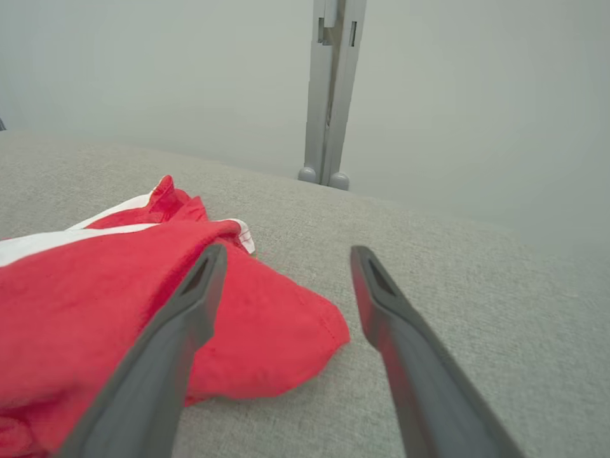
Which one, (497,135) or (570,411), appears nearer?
(570,411)

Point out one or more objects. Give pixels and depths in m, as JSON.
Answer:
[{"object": "garment", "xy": [29, 305], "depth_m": 0.138}]

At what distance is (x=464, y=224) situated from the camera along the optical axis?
0.320 m

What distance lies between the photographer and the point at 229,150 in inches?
27.16

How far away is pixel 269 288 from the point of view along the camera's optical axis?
165 millimetres

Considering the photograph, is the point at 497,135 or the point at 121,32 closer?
the point at 497,135

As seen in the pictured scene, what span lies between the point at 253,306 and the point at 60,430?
0.317 ft

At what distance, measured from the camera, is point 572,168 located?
52.7 cm

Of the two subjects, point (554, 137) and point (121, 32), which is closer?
point (554, 137)

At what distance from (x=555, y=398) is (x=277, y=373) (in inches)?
6.24

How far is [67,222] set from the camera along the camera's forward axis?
0.841 ft

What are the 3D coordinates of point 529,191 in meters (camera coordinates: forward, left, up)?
(0.567, -0.384, 0.065)

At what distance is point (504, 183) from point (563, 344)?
429 mm

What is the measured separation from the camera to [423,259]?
26.5cm

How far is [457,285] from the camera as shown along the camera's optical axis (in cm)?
24.4

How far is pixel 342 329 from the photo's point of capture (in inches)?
6.89

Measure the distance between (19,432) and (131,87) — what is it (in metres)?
0.730

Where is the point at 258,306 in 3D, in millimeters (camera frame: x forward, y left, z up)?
(156, 24, -39)
